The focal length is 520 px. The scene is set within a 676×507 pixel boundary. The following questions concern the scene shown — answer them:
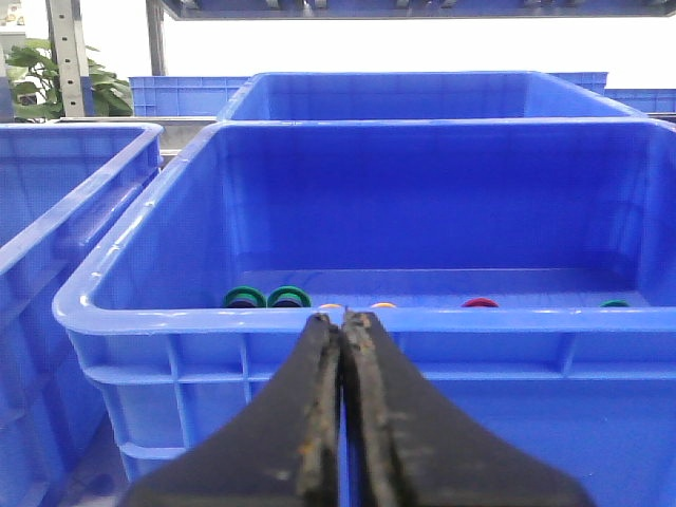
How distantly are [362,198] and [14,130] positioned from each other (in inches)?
13.00

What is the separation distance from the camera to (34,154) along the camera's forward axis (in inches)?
19.35

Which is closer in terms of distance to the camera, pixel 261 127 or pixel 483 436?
pixel 483 436

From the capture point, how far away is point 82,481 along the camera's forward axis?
1.029ft

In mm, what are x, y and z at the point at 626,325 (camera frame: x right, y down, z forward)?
(112, 37, 202)

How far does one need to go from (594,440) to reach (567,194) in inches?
12.65

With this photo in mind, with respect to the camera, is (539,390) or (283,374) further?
(539,390)

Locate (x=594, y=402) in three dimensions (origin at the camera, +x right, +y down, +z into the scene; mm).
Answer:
(110, 75, 226)

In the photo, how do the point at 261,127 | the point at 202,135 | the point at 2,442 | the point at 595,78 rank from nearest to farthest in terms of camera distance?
1. the point at 2,442
2. the point at 202,135
3. the point at 261,127
4. the point at 595,78

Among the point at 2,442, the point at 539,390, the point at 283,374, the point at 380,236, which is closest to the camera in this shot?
the point at 283,374

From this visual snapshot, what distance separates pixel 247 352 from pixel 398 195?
326mm

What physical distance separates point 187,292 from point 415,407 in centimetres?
31.3

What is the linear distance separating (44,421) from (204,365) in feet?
0.460

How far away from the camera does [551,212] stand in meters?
0.519

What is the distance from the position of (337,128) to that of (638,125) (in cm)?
27.5

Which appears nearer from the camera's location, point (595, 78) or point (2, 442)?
point (2, 442)

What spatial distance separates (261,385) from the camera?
218 millimetres

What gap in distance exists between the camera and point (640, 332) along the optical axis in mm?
202

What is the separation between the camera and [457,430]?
0.223 feet

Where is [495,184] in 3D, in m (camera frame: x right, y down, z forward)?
(0.153, -0.044, 0.506)

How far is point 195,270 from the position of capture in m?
0.387

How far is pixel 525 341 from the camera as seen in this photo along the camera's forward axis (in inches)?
8.29

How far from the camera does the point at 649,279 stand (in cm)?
48.9
